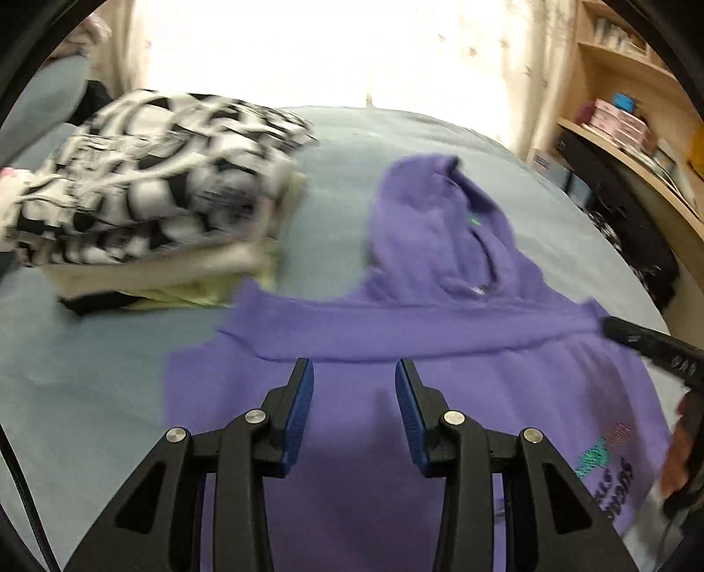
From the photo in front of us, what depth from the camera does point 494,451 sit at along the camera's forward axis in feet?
0.210

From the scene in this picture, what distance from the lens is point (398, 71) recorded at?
2.420 feet

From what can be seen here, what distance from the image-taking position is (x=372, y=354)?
16.2 centimetres

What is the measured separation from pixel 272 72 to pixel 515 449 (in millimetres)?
1127

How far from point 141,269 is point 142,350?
6.3 cm

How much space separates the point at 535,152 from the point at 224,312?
1.394 m

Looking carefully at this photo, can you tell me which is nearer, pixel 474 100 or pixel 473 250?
pixel 473 250

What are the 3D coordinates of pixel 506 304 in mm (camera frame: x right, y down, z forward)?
(139, 5, 213)

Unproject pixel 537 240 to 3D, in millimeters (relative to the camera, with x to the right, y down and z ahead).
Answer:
(291, -91, 343)

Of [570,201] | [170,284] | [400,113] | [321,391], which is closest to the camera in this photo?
[321,391]

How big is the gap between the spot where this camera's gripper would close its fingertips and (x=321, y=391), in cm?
2.9

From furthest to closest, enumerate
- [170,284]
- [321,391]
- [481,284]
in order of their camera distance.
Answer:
1. [481,284]
2. [170,284]
3. [321,391]

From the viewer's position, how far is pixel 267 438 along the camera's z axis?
7.1cm

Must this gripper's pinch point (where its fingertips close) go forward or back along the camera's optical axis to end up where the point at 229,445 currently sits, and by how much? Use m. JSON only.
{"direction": "back", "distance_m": 0.068}

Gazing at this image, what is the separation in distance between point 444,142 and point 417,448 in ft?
2.443

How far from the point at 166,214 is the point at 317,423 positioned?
0.154 metres

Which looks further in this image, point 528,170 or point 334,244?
point 528,170

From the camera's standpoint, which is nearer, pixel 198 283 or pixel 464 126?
pixel 198 283

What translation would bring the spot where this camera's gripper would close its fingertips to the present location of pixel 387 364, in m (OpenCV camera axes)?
(0.023, 0.005, 0.031)

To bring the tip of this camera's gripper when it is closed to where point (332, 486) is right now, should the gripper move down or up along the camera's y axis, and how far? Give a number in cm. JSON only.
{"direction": "down", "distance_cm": 5.8}

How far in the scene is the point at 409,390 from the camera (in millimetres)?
96

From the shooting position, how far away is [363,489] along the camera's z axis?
0.360 feet

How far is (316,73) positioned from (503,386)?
107.9cm

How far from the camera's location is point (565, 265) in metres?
0.314

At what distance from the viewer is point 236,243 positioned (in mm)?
177

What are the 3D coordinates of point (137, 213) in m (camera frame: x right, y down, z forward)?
(-0.132, -0.053, 0.124)

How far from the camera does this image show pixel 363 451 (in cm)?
12.2
